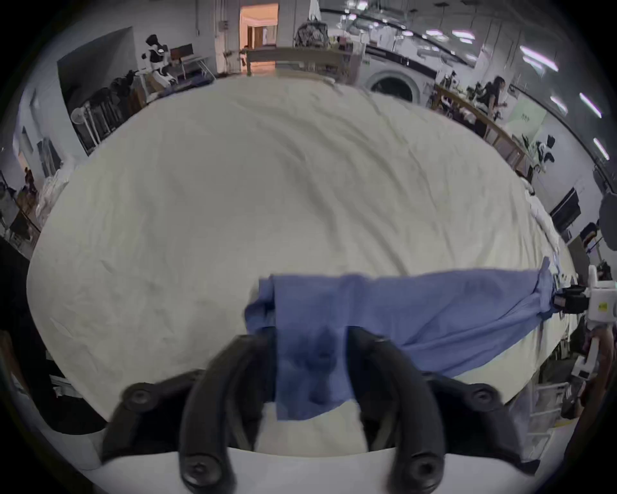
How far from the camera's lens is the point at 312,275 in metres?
0.166

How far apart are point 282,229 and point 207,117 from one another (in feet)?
1.187

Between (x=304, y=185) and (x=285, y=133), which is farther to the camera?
(x=285, y=133)

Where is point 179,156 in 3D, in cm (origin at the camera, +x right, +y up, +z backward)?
(-21.6, 15.2, -23.2)

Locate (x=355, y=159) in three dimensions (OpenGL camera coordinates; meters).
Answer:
(0.075, 0.139, -0.263)

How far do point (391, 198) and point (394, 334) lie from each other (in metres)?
0.176

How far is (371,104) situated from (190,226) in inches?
24.76

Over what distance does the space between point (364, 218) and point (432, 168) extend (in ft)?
0.795

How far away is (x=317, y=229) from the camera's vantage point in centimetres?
19.3

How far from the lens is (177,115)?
1.049 feet

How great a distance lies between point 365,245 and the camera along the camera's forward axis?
0.191 metres

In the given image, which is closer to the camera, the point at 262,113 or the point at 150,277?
the point at 150,277

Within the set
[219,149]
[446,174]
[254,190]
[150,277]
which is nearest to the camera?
[150,277]

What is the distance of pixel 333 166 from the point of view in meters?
0.247

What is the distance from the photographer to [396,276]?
0.178 meters

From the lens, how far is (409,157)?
29.9 cm

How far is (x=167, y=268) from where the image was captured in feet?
0.501

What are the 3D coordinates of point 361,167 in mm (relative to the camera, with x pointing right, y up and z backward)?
(80, 122, -255)

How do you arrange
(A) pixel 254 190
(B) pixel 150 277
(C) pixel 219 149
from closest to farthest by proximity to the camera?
1. (B) pixel 150 277
2. (A) pixel 254 190
3. (C) pixel 219 149

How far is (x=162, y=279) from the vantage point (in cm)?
14.7

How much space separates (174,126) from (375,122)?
0.484 meters

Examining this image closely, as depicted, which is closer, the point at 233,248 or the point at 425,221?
the point at 233,248

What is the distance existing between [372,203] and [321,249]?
99mm
